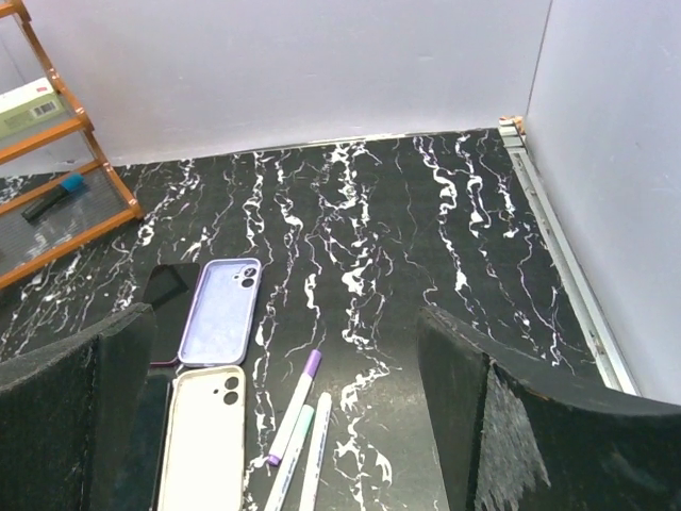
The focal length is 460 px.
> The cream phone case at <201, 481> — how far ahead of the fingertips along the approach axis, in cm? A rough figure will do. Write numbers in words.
four centimetres
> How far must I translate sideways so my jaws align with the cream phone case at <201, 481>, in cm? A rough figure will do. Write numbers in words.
left nine centimetres
